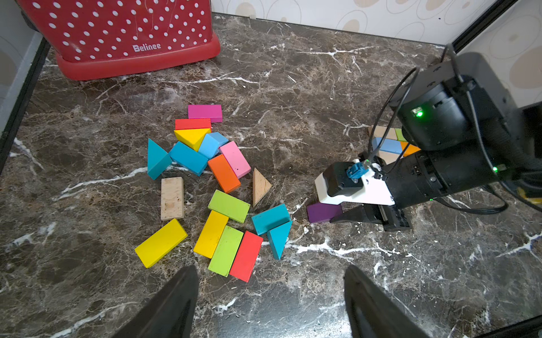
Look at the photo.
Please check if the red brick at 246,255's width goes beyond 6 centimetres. No
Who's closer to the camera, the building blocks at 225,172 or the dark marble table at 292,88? building blocks
